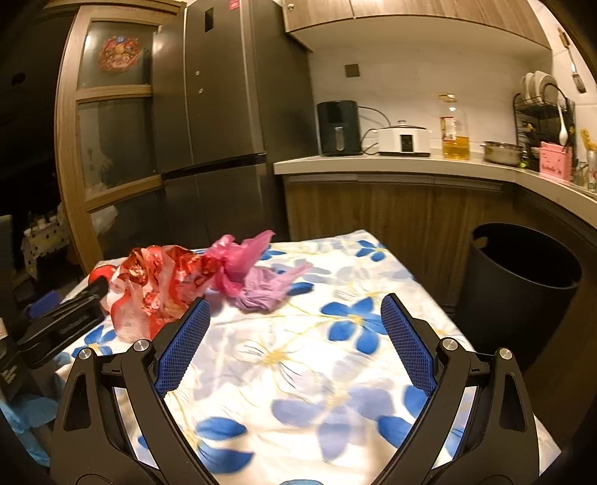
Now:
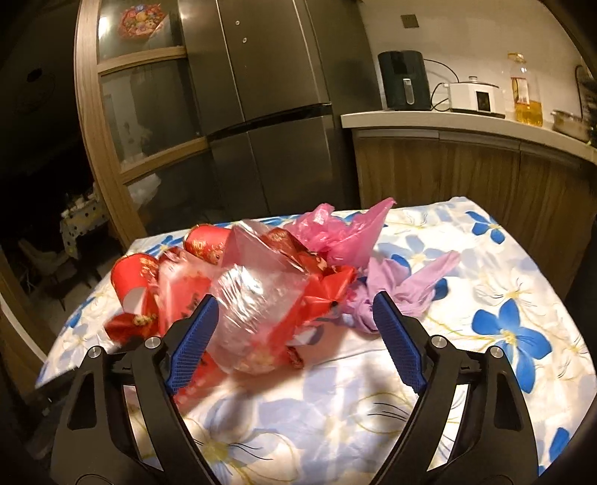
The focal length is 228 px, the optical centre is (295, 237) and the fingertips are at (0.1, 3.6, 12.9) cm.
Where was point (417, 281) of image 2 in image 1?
[279, 280]
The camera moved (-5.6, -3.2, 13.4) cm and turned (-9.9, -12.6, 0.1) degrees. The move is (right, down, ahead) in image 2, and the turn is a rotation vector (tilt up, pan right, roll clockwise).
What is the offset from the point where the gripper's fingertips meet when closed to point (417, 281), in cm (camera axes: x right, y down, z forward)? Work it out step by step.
Match in image 1: (279, 280)
Lens distortion: too large to triangulate
Depth by eye: about 16.7 cm
Right of the camera: about 10.1 cm
Down from the camera: about 3.6 cm
From the fingertips = (right, down, depth) - fingertips = (10.1, 3.6, 16.7) - (0.1, 3.6, 12.9) = (10.0, 0.0, 3.8) cm
Is that point where the fingertips would close? no
